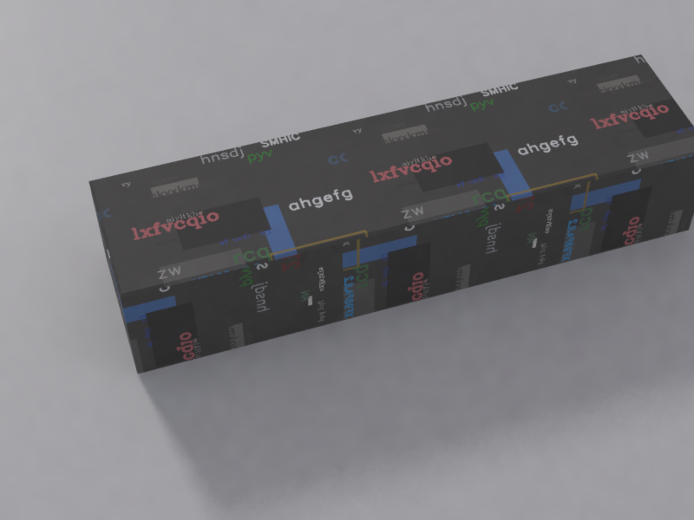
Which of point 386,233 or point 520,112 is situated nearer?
point 386,233

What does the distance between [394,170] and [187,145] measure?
0.092 metres

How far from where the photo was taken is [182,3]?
49.0cm

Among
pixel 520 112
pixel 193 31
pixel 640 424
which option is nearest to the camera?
pixel 640 424

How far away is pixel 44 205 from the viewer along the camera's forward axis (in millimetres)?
421

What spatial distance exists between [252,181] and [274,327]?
0.044 meters

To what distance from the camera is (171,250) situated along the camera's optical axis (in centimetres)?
35.9

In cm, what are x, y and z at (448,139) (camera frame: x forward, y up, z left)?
(38.7, 3.6, -3.1)

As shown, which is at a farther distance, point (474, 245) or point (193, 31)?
point (193, 31)

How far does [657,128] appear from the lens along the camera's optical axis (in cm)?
39.0

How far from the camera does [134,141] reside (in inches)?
17.35

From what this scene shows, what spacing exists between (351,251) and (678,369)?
0.103 metres

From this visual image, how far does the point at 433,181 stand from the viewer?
37.6 cm

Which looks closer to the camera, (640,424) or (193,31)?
(640,424)

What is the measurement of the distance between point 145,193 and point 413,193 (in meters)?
0.078

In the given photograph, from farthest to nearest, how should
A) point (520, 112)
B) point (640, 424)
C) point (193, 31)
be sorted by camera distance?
point (193, 31), point (520, 112), point (640, 424)

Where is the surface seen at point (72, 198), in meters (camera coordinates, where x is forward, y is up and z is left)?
(0.423, 0.020, 0.090)

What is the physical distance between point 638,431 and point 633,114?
0.322 feet

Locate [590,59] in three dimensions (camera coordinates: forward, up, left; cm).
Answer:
(46.7, 7.3, -8.8)

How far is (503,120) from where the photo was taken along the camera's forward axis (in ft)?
1.288

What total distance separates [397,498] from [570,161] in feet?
0.368

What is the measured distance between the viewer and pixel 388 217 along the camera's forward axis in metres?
0.367

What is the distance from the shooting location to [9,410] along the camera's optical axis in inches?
14.53
